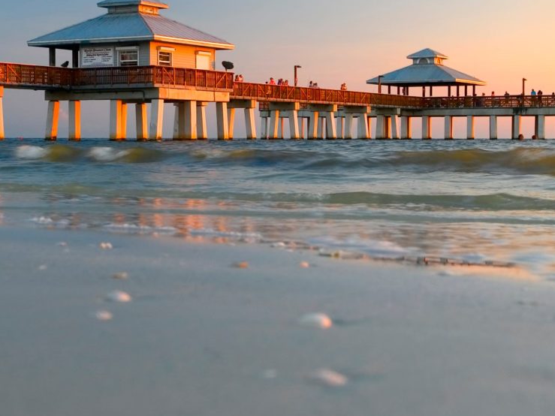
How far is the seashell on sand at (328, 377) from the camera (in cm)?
206.6
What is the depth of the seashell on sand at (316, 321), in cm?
276.4
